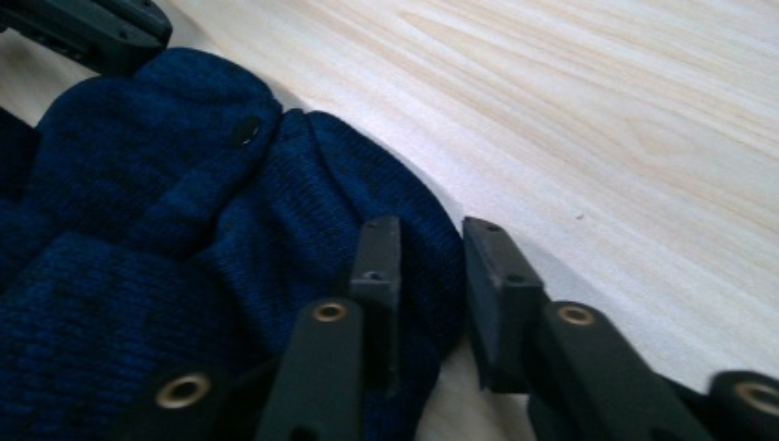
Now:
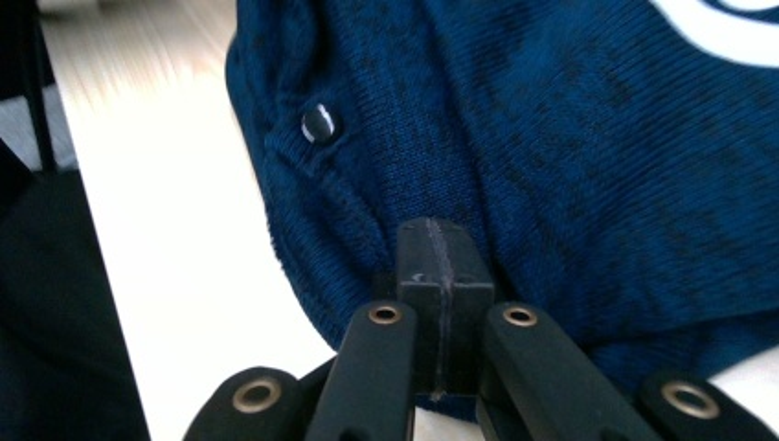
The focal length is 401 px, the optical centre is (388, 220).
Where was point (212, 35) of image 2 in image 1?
out of view
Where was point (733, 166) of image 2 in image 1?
out of view
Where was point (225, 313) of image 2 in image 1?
out of view
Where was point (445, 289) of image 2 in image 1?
moved
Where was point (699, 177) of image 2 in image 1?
out of view
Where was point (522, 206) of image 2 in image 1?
out of view
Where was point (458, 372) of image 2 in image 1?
on the gripper
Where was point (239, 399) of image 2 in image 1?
on the gripper
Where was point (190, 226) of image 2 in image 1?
out of view
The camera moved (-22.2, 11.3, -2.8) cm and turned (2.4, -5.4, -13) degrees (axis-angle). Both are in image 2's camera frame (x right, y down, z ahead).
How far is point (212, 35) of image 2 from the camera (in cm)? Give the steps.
Match in image 1: out of view, so can't triangulate
Depth ≈ 21.7 cm
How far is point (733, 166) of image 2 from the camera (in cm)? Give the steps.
Match in image 1: out of view, so can't triangulate
Depth ≈ 9.8 cm
